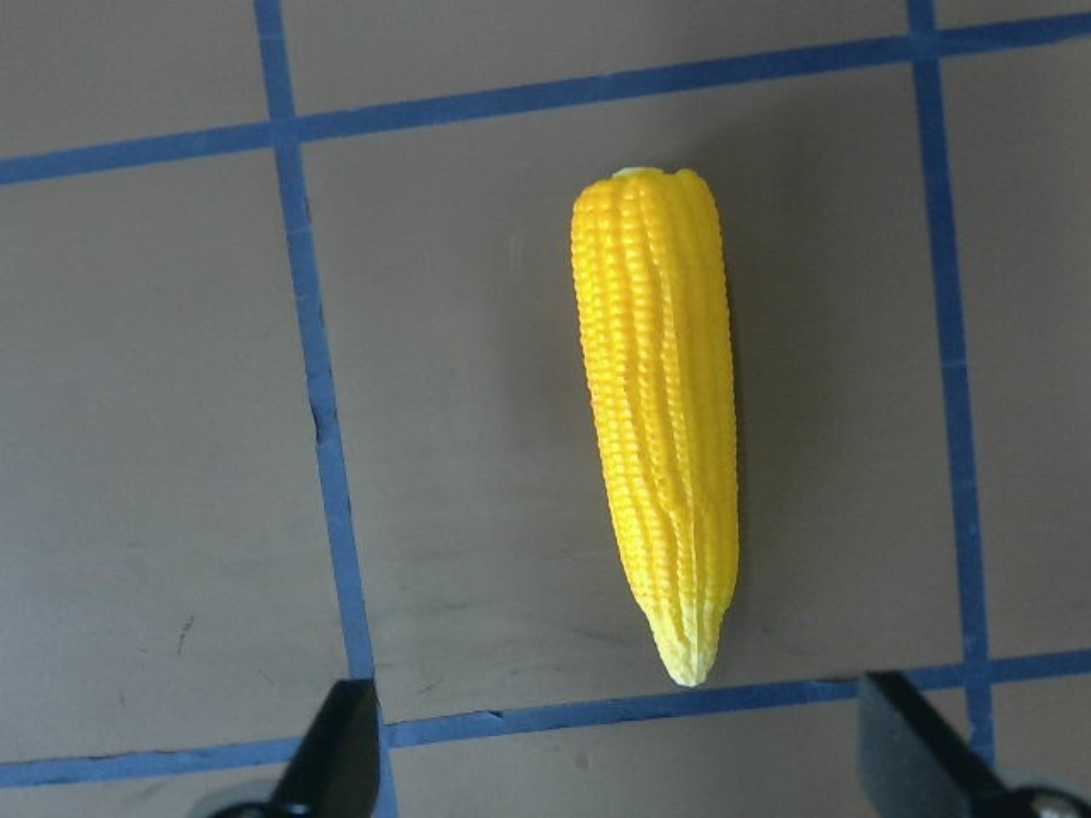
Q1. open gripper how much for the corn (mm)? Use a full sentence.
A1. The estimated width of the corn is 48 mm.

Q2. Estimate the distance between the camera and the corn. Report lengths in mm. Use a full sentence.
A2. The camera is separated from the corn by 258 mm.

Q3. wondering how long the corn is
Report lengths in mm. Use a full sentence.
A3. The estimate for the length of the corn is 183 mm.

